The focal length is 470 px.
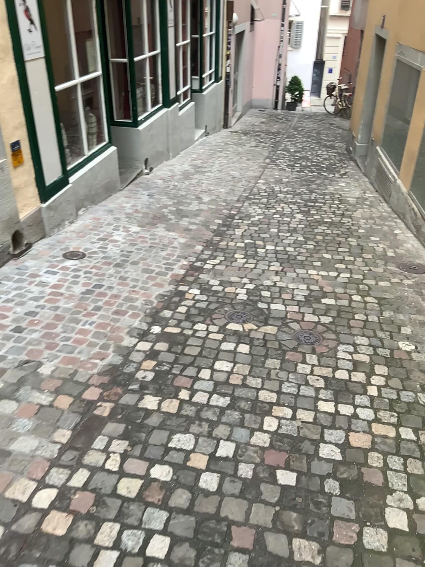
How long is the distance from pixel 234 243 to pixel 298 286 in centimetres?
100

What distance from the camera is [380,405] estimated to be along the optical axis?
2.40m

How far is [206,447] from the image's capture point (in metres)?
2.11

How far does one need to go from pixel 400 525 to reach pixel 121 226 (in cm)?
360

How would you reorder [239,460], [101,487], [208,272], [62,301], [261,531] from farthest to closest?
[208,272], [62,301], [239,460], [101,487], [261,531]

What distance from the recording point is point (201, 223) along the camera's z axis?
491 centimetres

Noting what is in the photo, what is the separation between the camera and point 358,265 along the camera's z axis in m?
4.04

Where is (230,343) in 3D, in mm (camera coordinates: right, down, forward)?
(114, 404, 2889)

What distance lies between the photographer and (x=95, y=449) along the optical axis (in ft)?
6.77

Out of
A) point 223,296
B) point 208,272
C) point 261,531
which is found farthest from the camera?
point 208,272

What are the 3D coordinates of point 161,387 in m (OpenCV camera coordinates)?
(-0.26, 0.58, 2.48)

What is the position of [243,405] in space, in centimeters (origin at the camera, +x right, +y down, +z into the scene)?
(16, 64, 237)

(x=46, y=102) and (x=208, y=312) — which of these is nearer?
(x=208, y=312)

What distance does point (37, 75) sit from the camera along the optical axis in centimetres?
371

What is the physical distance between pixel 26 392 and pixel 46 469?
0.54 m

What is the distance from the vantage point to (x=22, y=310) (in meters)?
3.06

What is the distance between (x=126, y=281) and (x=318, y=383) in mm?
1693

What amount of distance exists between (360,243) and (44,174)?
294 centimetres

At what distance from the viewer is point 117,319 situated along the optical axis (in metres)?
3.08

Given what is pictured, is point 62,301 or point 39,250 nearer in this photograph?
point 62,301

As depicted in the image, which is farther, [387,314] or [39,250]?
[39,250]

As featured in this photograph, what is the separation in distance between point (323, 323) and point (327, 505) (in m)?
1.44

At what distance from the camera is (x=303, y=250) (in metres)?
4.36
